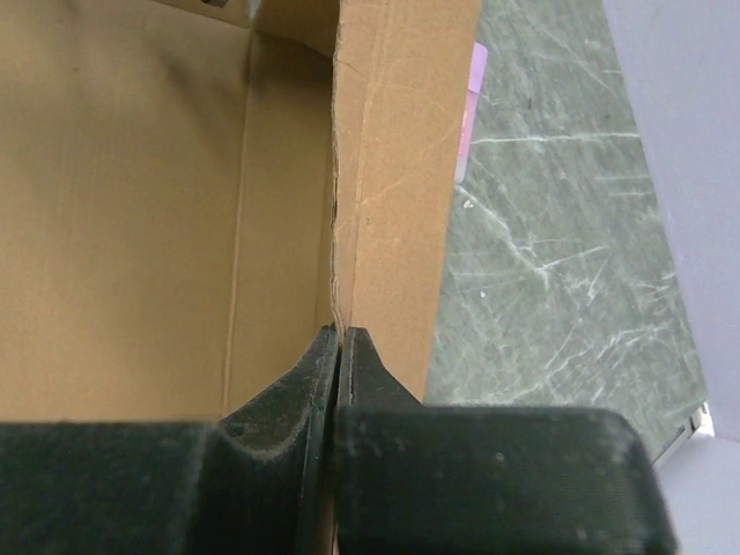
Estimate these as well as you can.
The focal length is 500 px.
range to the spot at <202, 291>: 31.2 cm
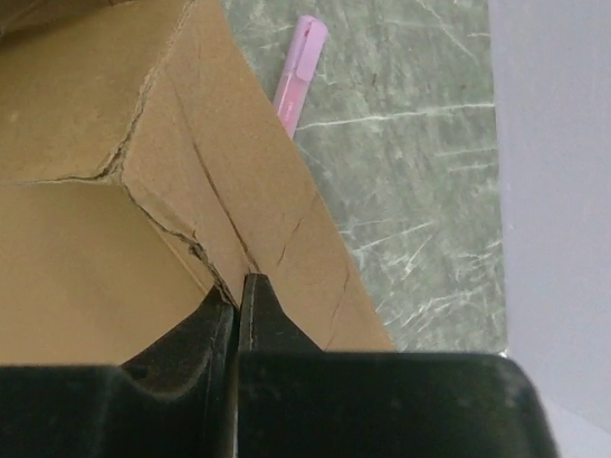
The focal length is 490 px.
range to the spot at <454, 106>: 47.0 cm
